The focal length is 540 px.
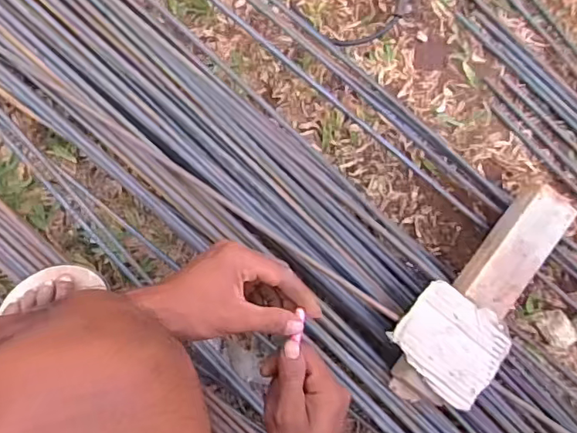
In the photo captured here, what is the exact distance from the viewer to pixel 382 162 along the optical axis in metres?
0.688

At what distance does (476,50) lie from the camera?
0.729 meters

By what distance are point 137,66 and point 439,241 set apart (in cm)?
42.7

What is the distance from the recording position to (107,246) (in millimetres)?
618

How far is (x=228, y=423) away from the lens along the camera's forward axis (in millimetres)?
657

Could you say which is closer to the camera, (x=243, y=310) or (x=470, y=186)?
(x=243, y=310)

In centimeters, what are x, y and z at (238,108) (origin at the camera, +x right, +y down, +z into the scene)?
(-5.7, -12.1, 60.8)

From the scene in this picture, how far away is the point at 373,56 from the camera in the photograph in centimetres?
69.6

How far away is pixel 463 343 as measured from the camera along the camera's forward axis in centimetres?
60.7

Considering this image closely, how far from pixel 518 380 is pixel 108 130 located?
599 millimetres

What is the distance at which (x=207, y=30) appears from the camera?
0.648 m

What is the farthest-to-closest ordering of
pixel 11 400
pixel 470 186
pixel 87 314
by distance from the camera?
pixel 470 186 → pixel 87 314 → pixel 11 400

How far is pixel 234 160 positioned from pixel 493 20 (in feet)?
1.318

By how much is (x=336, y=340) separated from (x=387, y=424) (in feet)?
0.387

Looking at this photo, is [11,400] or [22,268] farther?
[22,268]

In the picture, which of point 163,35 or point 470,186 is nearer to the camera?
point 163,35

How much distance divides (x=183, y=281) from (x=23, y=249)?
0.910 feet

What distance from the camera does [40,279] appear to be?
1.918 feet

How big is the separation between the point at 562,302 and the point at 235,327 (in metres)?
0.510

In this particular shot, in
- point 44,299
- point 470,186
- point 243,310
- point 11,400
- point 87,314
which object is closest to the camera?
point 11,400

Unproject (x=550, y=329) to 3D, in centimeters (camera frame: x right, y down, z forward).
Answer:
(34.3, 14.9, 73.8)

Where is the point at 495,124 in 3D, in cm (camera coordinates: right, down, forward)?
(26.7, -11.9, 72.9)

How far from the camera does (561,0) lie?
75.4cm
